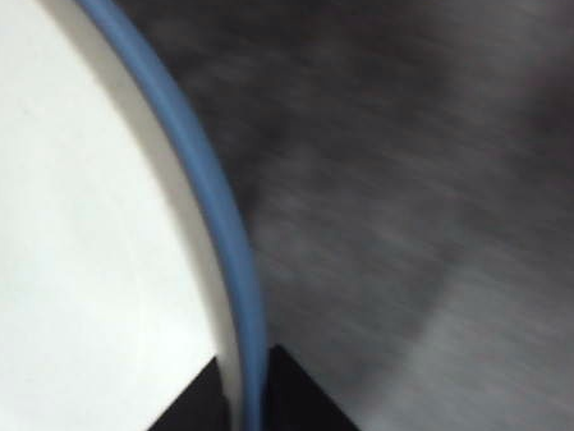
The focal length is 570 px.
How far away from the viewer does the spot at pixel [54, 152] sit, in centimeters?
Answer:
14.5 centimeters.
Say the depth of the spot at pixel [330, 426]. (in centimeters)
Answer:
Around 8.7 centimeters.
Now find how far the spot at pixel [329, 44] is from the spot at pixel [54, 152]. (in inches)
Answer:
Roughly 3.0 inches in a straight line.
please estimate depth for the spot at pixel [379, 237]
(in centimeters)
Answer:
The spot at pixel [379, 237] sits about 15.8 centimeters away.
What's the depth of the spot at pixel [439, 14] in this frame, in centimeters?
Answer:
Estimated at 14.1 centimeters.
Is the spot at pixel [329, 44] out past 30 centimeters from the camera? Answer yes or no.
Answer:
no
